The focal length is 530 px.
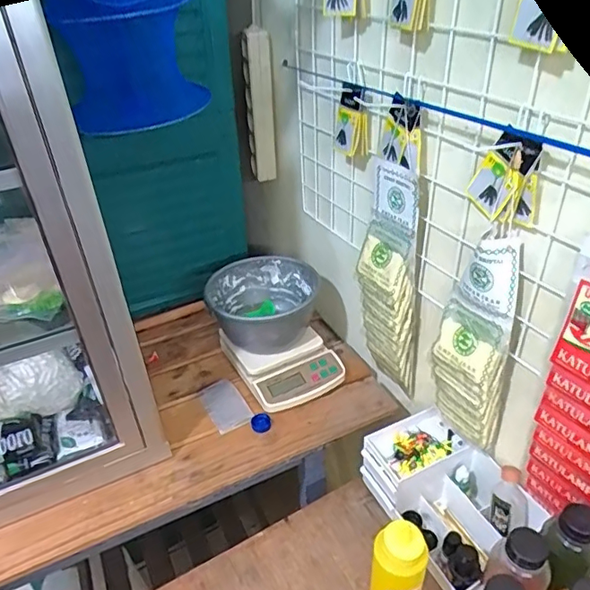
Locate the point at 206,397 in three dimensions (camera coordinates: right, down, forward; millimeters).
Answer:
(-150, 175, 894)

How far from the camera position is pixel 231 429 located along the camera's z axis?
0.84 m

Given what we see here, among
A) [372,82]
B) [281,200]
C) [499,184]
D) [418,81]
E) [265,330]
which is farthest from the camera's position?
[281,200]

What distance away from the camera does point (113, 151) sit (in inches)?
32.38

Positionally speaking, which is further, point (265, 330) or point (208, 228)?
point (208, 228)

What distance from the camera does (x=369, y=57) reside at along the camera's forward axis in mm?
692

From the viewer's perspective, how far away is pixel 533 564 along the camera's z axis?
551 millimetres

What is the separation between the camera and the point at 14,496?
697 millimetres

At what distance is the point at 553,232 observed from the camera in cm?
55.6

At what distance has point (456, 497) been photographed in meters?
0.78

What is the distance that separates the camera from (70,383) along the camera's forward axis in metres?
0.81

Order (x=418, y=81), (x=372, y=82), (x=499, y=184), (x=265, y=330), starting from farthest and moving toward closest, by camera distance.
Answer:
(x=265, y=330), (x=372, y=82), (x=418, y=81), (x=499, y=184)

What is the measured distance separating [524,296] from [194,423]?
1.752ft

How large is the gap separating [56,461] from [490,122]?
0.70m

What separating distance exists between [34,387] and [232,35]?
63.4 centimetres

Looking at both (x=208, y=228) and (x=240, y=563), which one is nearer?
(x=240, y=563)

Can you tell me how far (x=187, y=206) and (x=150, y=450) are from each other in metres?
0.49

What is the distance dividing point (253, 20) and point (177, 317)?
0.57 m

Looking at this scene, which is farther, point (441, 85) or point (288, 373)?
point (288, 373)

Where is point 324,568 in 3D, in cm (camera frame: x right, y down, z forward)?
(4.1, 38.2, 73.4)

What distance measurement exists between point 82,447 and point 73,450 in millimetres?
13

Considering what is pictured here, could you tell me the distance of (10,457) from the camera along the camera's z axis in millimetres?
709

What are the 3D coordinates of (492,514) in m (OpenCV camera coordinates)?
(0.274, 0.303, 0.727)
